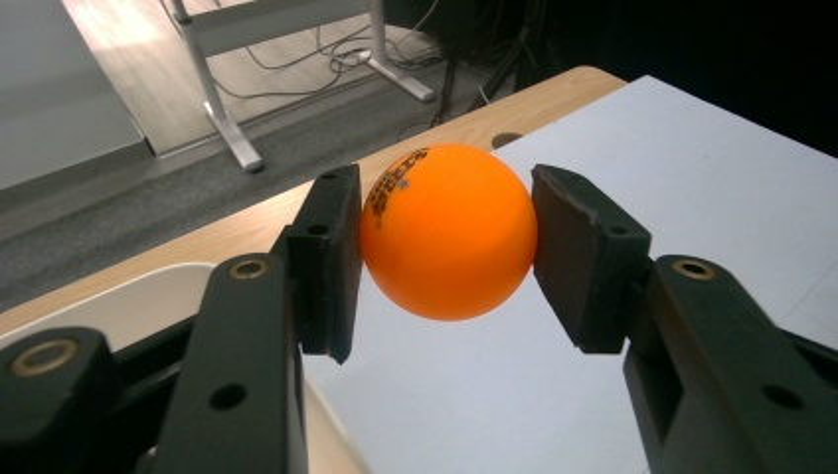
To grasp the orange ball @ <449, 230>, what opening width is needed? 4.4 cm
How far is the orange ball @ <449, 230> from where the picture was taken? 9.9 cm
